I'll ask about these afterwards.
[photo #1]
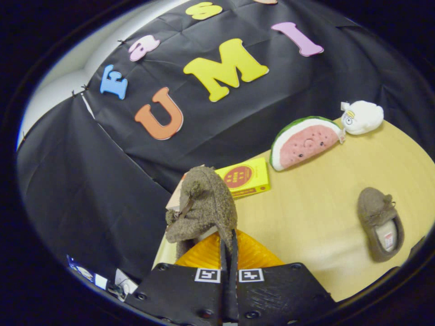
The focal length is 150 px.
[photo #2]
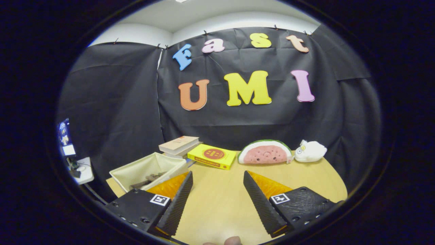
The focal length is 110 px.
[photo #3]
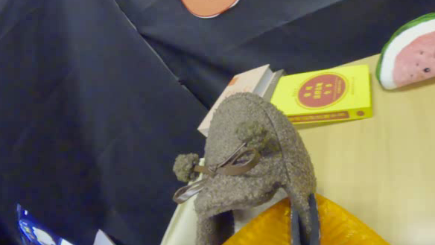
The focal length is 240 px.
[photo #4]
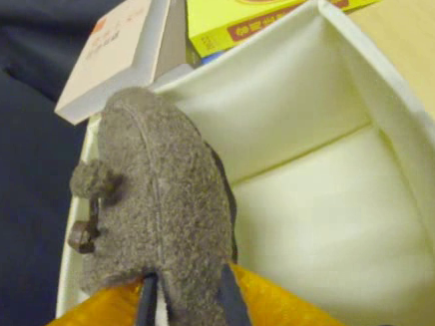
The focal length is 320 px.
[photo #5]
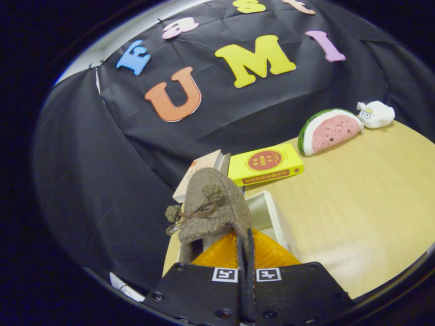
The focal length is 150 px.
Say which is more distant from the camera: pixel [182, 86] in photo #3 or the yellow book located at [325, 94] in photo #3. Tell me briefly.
Pixel [182, 86] in photo #3 is further away.
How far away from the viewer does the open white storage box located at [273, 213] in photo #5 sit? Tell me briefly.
The open white storage box located at [273, 213] in photo #5 sits about 20.7 cm away.
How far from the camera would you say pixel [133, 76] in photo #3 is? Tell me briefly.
About 109.4 cm.
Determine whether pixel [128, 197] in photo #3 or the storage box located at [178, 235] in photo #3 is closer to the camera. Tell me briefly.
The storage box located at [178, 235] in photo #3.
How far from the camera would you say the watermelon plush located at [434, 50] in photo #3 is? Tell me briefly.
Depth: 31.3 cm.
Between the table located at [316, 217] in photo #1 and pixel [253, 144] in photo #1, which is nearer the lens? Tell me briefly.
The table located at [316, 217] in photo #1 sits closer.
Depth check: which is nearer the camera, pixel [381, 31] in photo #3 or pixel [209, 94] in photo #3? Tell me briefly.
I'd say pixel [381, 31] in photo #3.
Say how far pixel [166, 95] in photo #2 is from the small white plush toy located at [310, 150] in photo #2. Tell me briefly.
roughly 135.9 cm
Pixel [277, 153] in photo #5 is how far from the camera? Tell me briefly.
Approximately 51.4 cm.
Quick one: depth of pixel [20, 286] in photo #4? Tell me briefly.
It's roughly 73.2 cm from the lens.
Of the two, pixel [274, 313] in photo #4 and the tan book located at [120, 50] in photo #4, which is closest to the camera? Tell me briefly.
Pretty sure it's pixel [274, 313] in photo #4.
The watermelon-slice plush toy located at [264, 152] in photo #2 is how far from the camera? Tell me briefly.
52.0 cm or so.
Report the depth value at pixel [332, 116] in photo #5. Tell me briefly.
Looks like 38.6 cm.
